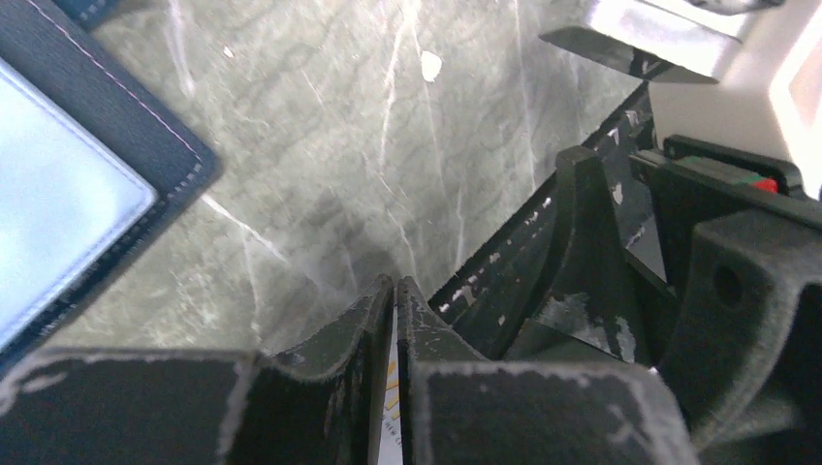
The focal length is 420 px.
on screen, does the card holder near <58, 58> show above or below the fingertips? above
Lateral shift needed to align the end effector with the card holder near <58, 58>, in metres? left: 0.071
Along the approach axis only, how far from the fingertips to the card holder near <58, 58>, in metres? 0.006
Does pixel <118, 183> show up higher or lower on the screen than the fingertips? higher
